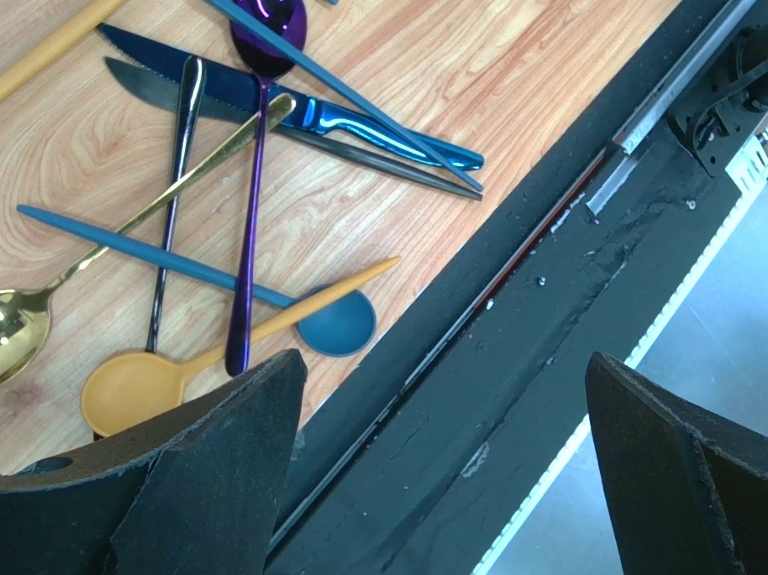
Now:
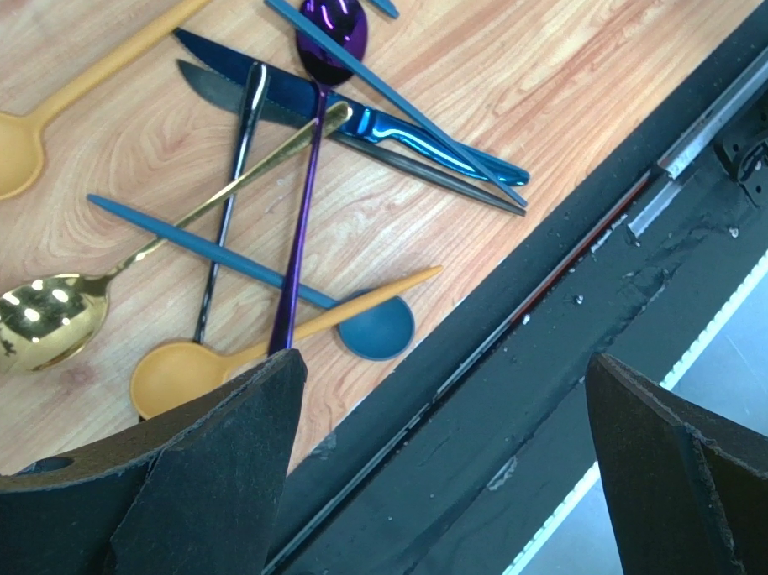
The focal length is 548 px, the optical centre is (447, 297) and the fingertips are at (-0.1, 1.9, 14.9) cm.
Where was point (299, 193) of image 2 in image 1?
[247, 191]
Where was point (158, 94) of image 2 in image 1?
[86, 95]
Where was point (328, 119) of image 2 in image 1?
[271, 113]
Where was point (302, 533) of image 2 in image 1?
[276, 535]
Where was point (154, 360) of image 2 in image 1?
[105, 373]
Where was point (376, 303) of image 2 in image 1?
[335, 298]
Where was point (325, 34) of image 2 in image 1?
[261, 24]
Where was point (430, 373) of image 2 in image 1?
[396, 365]
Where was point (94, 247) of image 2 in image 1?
[30, 260]
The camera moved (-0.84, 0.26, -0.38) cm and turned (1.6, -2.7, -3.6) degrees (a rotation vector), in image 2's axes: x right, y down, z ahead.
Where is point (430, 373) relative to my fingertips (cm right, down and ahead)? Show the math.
Same point in image 1: (396, 365)
Lens distortion: small
With the camera's turn undone = (396, 365) rotated by (-1.6, 2.7, 3.6) degrees = (417, 378)
Disparity in x = 417 - 430 = -13 px
Pixels from centre = 417 - 447 = -30 px
Depth = (focal length · move right - pixels from centre · move ahead) / disparity = (548 · (-0.84) - (-30) · (-0.38)) / (-13) = (-460.32 - 11.4) / (-13) = -471.72 / (-13) = 36.3 cm
Right of the camera = (x - centre x) · depth / focal length = (430 - 447) · 36.3 / 548 = -1.1 cm
Down from the camera = (y - centre y) · depth / focal length = (373 - 297) · 36.3 / 548 = 5.0 cm
Offset = (right, down, depth) - fingertips = (-1.1, 5.0, 36.3) - (-0.1, 1.9, 14.9) = (-1.0, 3.1, 21.4) cm
Is that point where the fingertips would close? no
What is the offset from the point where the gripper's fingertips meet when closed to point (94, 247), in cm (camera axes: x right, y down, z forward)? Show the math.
Same point in image 1: (30, 260)
Lens distortion: small, but the point shifts too little to triangulate reliably
Depth ≈ 26.8 cm
Right of the camera ≈ -17.5 cm
Down from the camera ≈ -2.5 cm
Offset = (right, down, depth) - fingertips = (-17.5, -2.5, 26.8) - (-0.1, 1.9, 14.9) = (-17.4, -4.4, 11.9) cm
Is that point where the fingertips would close? no
